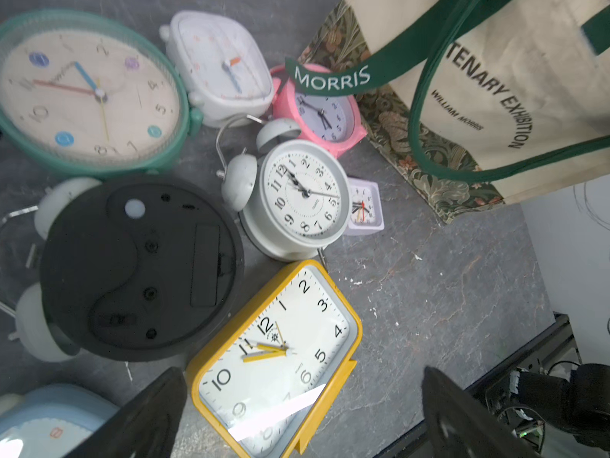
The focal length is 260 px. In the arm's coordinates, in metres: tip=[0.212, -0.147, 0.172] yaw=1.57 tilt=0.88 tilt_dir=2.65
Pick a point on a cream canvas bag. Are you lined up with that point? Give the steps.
Cream canvas bag: pixel (534, 95)
Where the gripper would land if lowered vertically: (226, 342)
Error right in the image ~ 0.225 m
Error up in the image ~ 0.196 m
Image right, in the arm's axes = (cos(yaw), sin(yaw)) = (cos(1.57), sin(1.57)) = (0.001, 1.000)
Image up, in the arm's axes = (-sin(yaw), cos(yaw)) = (-1.000, 0.001)
Move = error right * image right + error up * image up = 0.225 * (0.001, 1.000) + 0.196 * (-1.000, 0.001) = (-0.196, 0.225) m
New position = tip + move = (0.212, -0.147) + (-0.196, 0.225) = (0.016, 0.078) m
Length of the move = sqrt((-0.196)**2 + 0.225**2) = 0.298 m
Lined up (within 0.02 m)? 0.298 >= 0.02, so no
